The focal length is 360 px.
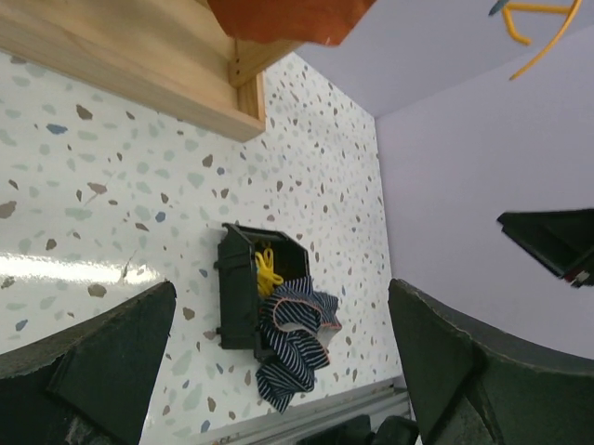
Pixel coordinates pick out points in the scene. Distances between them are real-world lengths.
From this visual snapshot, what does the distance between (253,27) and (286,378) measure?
0.44 metres

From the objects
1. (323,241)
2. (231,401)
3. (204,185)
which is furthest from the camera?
(323,241)

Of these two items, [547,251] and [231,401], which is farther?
[231,401]

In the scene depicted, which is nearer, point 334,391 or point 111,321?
point 111,321

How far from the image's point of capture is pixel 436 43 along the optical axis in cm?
79.1

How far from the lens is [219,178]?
0.55 m

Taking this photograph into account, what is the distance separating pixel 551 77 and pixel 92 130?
0.91 meters

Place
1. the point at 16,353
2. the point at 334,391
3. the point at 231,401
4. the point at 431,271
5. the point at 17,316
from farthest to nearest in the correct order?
the point at 431,271 → the point at 334,391 → the point at 231,401 → the point at 17,316 → the point at 16,353

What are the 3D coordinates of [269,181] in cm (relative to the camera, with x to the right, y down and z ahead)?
(-4.9, -7.2, 64.1)

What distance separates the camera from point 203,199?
1.713 feet

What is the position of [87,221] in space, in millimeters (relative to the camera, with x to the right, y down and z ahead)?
(-228, -1, 395)

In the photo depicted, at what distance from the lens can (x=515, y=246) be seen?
0.77 meters

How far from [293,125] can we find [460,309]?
0.56 m

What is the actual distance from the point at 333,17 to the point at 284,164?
1.213 feet

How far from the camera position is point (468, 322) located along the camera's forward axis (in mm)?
95

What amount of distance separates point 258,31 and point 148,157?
211mm

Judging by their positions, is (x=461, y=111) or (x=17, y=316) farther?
(x=461, y=111)

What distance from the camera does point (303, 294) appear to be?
1.659 ft

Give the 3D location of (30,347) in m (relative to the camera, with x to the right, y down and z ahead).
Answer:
(-0.063, 0.030, 0.085)

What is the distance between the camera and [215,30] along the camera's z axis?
1.993 ft

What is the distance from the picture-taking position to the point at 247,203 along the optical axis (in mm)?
590

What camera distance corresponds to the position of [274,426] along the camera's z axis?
53.1cm

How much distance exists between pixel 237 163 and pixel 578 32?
2.610 feet
